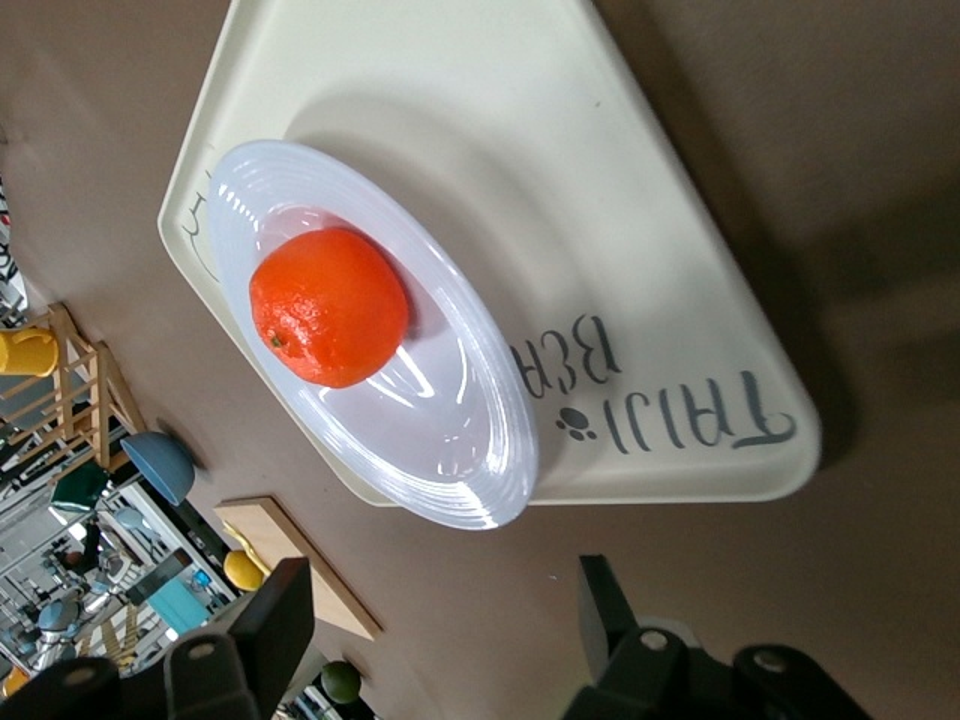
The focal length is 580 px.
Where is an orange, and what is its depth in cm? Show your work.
Location: (327, 299)
Endpoints: (277, 249), (384, 363)
Span in pixels = √((384 − 277)² + (363 − 249)²) = 156 px
Physical span ≈ 7.0 cm
Distance = focal length × physical span ÷ span in pixels = 580 × 7.0 ÷ 156 = 26.0 cm
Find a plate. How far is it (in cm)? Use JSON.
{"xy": [435, 431], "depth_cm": 33.1}
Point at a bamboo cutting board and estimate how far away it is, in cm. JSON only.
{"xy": [258, 518], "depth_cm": 77.0}
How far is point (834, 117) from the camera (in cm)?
14.2
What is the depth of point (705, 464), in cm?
23.1
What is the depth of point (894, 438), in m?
0.18
